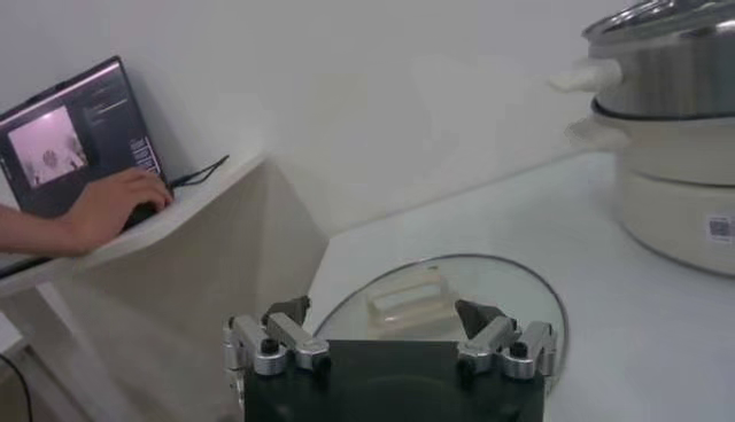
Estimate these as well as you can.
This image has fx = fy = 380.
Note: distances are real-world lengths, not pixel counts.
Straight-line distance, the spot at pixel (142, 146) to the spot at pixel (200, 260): 26 centimeters.
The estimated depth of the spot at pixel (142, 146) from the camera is 66 centimeters.
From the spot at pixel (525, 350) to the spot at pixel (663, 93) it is 25 centimeters.
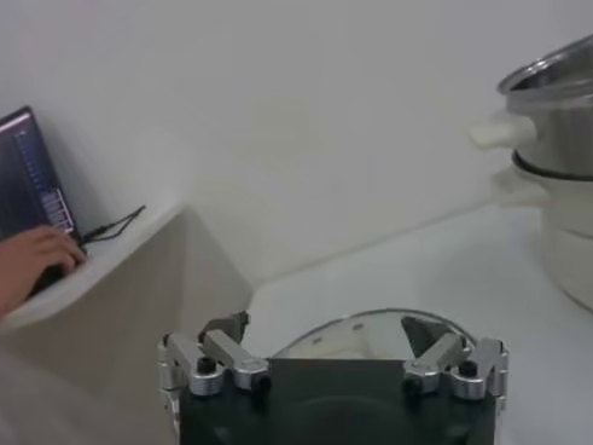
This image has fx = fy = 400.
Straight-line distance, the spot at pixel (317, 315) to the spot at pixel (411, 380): 42 centimeters.
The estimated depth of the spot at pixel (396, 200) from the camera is 67 centimeters.
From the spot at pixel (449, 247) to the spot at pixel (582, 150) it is 31 centimeters.
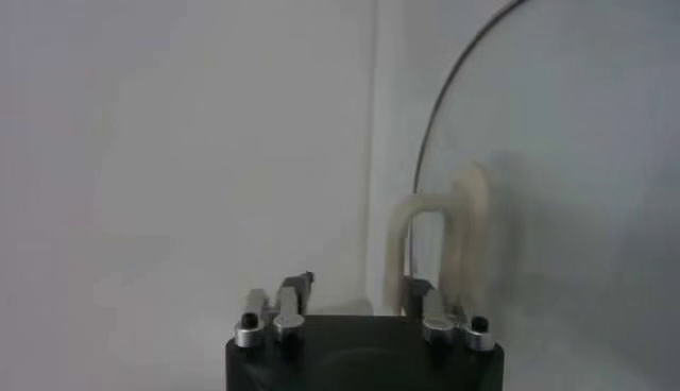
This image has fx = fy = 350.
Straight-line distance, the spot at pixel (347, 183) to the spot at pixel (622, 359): 41 centimeters.
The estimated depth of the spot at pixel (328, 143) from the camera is 51 centimeters.
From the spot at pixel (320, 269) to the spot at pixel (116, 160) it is 33 centimeters.
